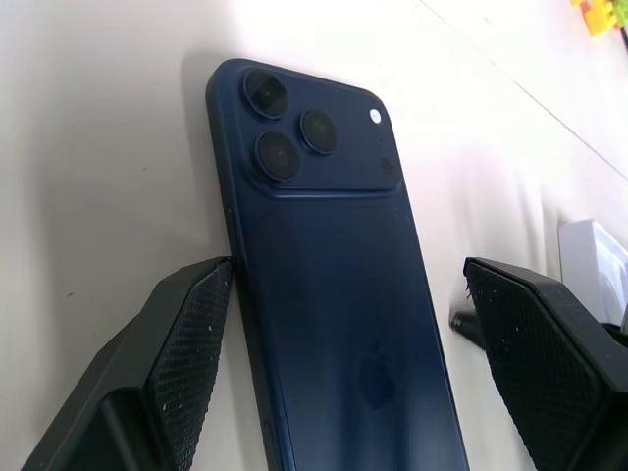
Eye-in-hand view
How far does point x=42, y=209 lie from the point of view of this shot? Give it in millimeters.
81 millimeters
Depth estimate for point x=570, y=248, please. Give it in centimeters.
24.3 centimeters
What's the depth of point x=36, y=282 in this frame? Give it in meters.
0.078 meters
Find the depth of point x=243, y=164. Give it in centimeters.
10.3 centimeters
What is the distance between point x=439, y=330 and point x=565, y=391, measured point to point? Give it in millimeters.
91 millimeters
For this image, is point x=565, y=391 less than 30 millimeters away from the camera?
no
